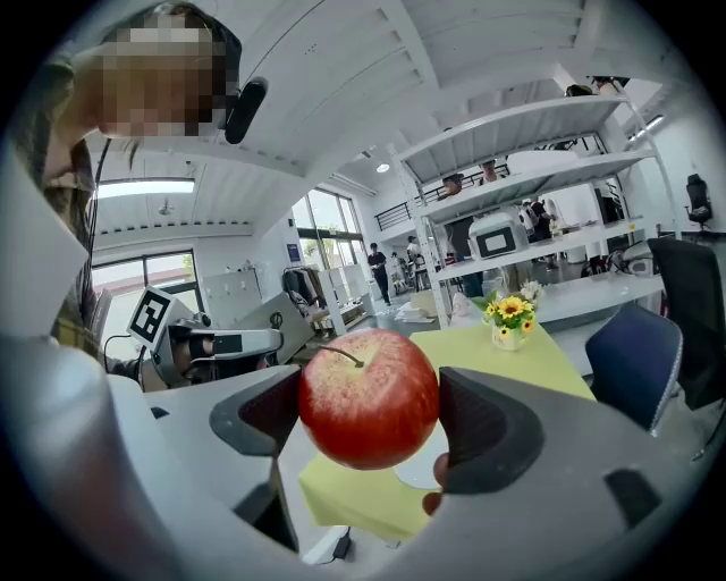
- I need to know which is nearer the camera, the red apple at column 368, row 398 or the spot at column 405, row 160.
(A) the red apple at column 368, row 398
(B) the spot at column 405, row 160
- A
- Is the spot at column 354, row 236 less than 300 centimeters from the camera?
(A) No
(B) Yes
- A
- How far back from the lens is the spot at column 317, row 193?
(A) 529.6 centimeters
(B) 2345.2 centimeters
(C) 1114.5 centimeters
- A
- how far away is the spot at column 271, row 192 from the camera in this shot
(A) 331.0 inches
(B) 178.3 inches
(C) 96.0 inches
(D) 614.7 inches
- C
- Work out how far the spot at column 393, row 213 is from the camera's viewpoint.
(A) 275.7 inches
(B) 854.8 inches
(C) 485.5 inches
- A
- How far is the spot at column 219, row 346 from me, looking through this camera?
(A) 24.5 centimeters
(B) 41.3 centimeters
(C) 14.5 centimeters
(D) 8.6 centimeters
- C
